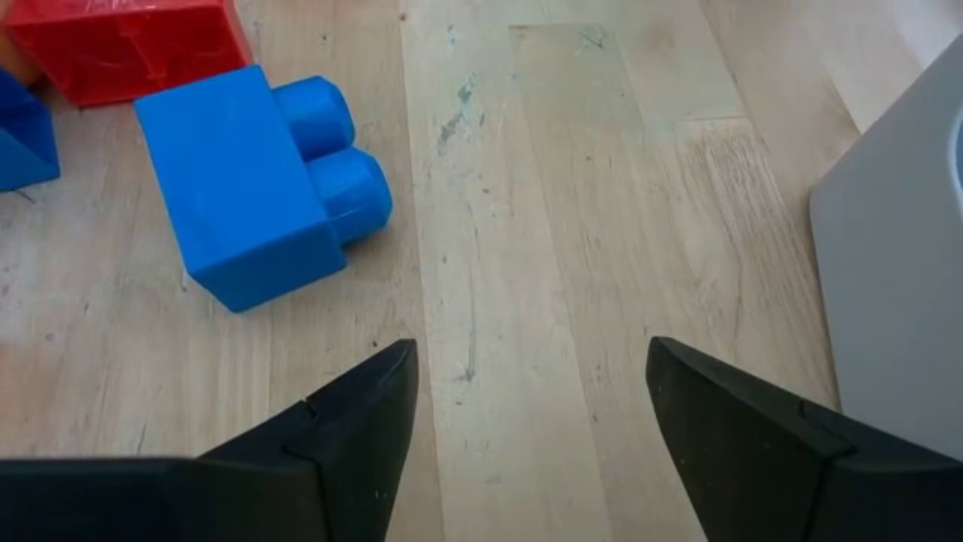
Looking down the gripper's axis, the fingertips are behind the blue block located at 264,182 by 4.0cm.
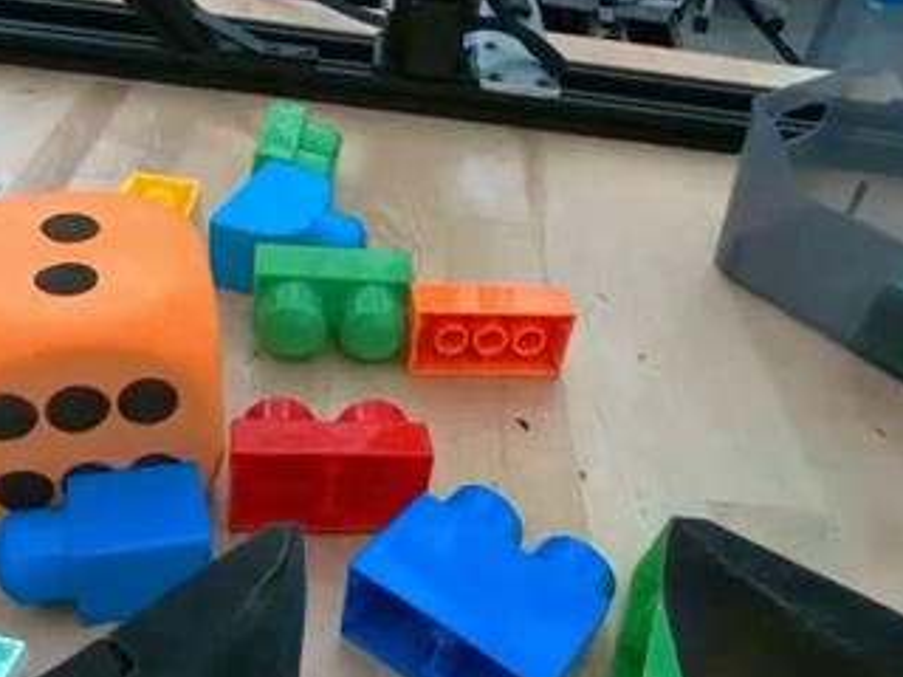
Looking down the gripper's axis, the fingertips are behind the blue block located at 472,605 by 11.6cm.
